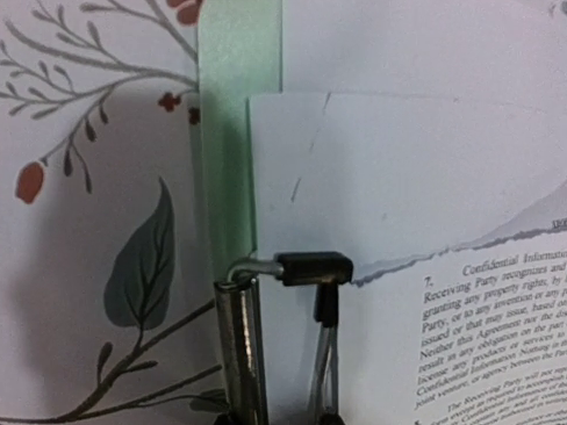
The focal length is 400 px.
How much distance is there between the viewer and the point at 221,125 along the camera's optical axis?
78 millimetres

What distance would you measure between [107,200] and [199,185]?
0.02m

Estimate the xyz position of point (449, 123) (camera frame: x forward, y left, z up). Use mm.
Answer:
(98, -44, 24)

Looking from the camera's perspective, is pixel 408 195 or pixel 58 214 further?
pixel 408 195

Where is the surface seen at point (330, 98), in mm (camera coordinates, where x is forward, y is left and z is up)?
(84, -10, 25)

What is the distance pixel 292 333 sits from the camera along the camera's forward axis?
0.293 ft

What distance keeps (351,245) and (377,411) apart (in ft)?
0.18

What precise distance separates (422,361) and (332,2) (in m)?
0.10

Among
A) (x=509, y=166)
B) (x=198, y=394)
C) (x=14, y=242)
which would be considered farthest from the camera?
(x=509, y=166)

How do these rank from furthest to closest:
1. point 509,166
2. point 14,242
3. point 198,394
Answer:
point 509,166
point 198,394
point 14,242

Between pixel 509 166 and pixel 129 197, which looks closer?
pixel 129 197

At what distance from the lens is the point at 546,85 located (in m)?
0.11

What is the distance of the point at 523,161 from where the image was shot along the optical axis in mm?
112

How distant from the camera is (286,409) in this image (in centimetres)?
9.2

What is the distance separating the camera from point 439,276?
0.10 meters

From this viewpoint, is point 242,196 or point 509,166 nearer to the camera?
point 242,196

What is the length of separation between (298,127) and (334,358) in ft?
0.19

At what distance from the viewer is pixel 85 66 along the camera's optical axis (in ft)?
0.22

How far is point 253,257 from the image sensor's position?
0.08 metres

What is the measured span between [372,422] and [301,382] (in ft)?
0.11

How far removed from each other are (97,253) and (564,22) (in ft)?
0.56

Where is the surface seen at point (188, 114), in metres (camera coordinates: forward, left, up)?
(0.076, 0.019, 0.020)

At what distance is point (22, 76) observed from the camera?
62mm
